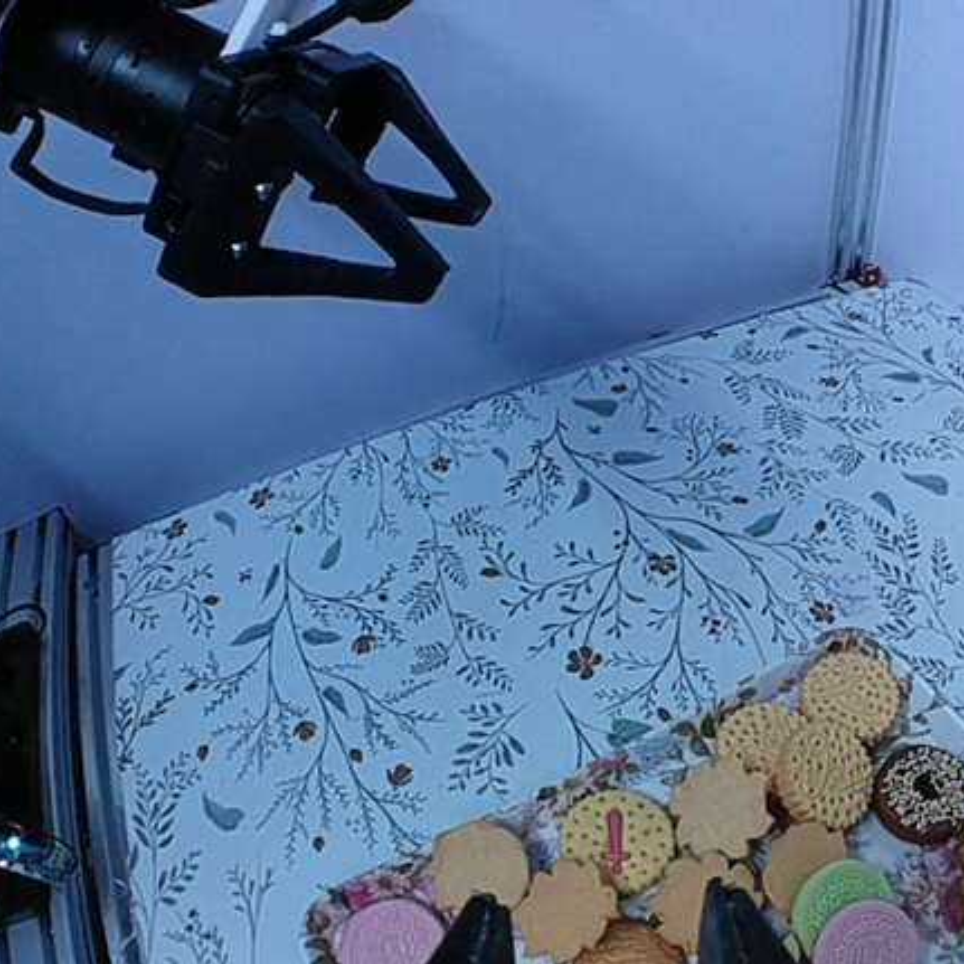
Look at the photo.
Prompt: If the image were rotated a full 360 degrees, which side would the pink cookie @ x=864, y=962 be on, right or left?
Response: right

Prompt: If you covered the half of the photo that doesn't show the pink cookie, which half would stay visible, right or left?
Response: right

